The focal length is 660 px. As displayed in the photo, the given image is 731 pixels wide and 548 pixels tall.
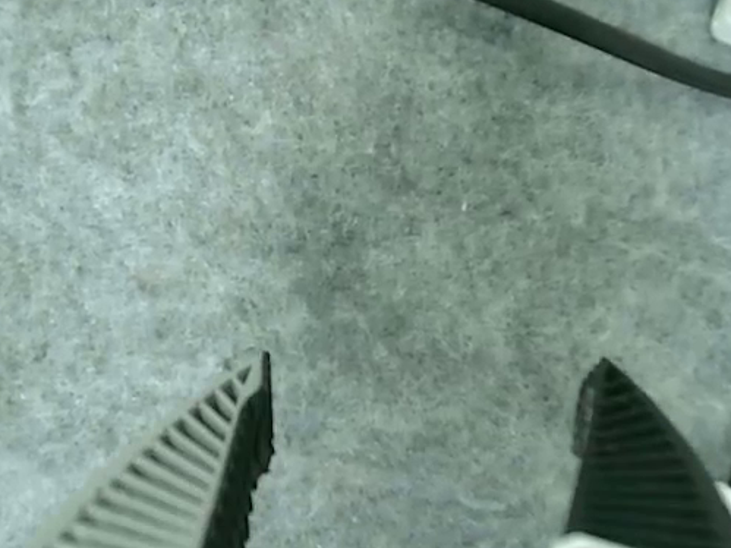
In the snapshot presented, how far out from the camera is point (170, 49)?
143 millimetres

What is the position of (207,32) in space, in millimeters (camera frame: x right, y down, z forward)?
(-35, -53, 143)

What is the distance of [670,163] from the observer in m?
0.161

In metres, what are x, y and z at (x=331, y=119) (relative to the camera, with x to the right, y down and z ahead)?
(-0.008, -0.035, 0.149)

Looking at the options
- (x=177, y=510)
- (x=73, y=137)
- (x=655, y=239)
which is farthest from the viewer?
(x=655, y=239)

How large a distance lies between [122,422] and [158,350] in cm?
1.9

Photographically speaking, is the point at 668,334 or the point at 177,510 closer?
the point at 177,510

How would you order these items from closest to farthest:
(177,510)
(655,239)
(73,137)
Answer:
(177,510) < (73,137) < (655,239)

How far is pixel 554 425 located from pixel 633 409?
0.195 ft

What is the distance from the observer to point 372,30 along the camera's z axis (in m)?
0.148

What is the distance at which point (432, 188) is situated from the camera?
0.506 ft

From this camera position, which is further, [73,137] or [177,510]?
[73,137]

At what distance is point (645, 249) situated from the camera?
16.3cm

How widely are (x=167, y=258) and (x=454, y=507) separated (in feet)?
0.301

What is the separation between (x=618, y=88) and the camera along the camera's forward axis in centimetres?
15.7

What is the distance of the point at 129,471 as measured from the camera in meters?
0.089

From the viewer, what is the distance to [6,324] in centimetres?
14.6

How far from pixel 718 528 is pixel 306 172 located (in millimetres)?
103

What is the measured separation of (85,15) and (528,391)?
0.436ft

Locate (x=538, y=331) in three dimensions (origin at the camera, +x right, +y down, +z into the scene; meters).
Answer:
(0.042, 0.014, 0.162)

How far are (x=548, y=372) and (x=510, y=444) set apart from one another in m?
0.020

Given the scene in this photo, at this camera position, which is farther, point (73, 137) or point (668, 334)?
point (668, 334)

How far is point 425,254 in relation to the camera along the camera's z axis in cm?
15.6
